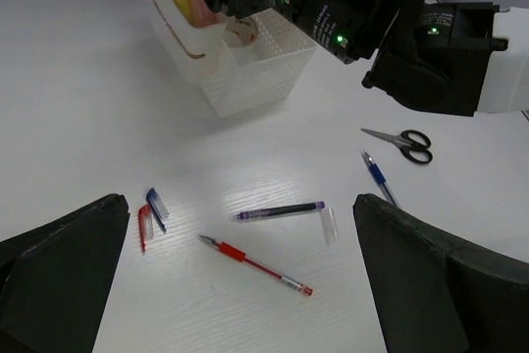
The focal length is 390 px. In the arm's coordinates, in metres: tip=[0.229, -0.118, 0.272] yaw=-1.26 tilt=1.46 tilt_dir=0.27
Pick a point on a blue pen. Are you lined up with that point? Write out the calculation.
Blue pen: at (373, 167)
Spot straight below the gripper: (169, 318)
Gap right in the picture ≈ 0.258 m
Gap up in the picture ≈ 0.207 m
Picture right, in the arm's axes = (cos(yaw), sin(yaw)) = (cos(-1.26), sin(-1.26)) = (0.306, -0.952)
Picture up, in the arm's axes = (-sin(yaw), cos(yaw)) = (0.952, 0.306)
Move = gap right × picture right + gap up × picture up = 0.258 × (0.306, -0.952) + 0.207 × (0.952, 0.306) = (0.276, -0.182) m
New position = tip + move = (0.229, -0.118) + (0.276, -0.182) = (0.505, -0.300) m
Length of the move = √(0.276² + (-0.182)²) = 0.331 m
Lined up (within 0.02 m)? 0.331 ≥ 0.02, so no
